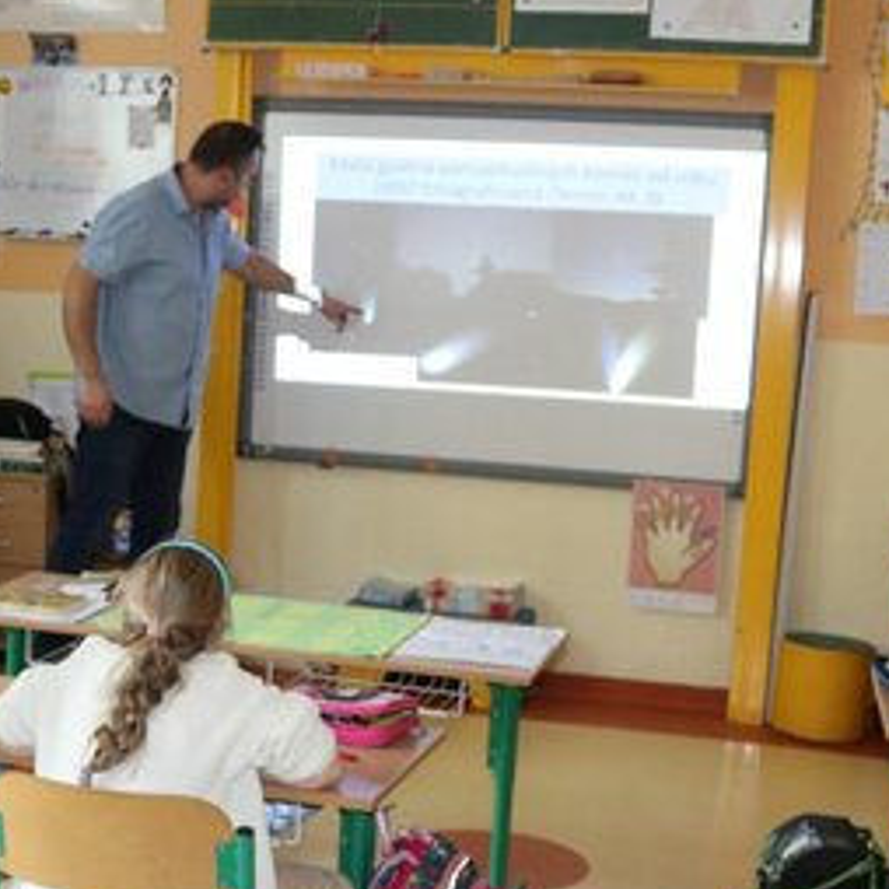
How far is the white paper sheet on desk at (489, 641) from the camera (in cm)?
393.9
